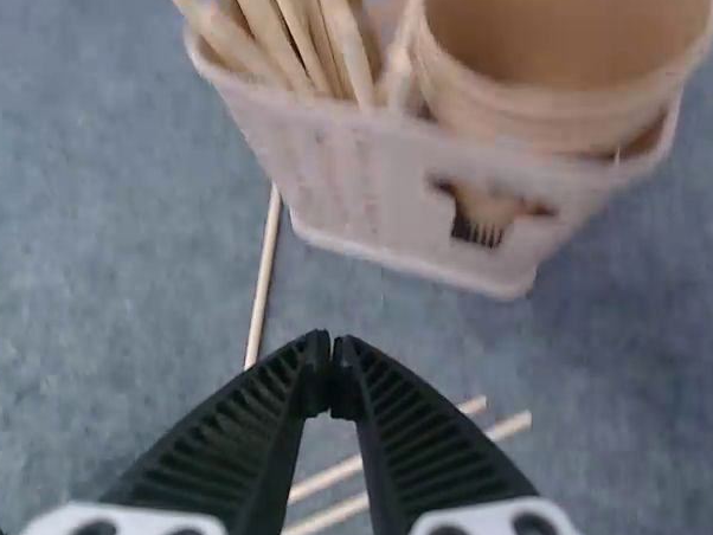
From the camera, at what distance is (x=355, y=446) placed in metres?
0.285

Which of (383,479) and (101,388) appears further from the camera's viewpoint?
(101,388)

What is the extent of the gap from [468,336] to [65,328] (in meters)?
0.235

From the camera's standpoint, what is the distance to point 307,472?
28.5cm

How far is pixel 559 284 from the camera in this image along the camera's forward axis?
295 mm

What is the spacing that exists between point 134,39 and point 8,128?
10.3cm

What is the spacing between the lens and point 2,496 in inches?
11.86

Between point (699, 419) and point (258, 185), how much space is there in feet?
0.885

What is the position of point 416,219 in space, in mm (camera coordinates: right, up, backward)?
(27, 22, -244)

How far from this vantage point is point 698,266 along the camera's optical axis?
288 millimetres

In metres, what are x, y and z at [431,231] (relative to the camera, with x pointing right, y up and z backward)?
(0.035, 0.017, -0.251)

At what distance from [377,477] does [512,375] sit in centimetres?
21.1

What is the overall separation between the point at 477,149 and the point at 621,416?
0.592 ft

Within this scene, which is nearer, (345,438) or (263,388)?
(263,388)

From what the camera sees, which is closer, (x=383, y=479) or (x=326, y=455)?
(x=383, y=479)

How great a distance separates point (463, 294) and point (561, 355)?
0.060 m

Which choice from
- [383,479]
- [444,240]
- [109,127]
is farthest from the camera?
[109,127]

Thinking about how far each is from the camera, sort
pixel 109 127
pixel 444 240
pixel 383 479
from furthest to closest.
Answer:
pixel 109 127 > pixel 444 240 > pixel 383 479

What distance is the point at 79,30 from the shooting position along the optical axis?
1.226 ft

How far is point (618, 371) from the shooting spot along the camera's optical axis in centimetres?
28.0

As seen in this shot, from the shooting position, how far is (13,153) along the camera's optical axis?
35.6 centimetres

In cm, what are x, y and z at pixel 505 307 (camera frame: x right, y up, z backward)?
(8.1, -2.2, -29.5)

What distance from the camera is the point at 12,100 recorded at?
367 millimetres
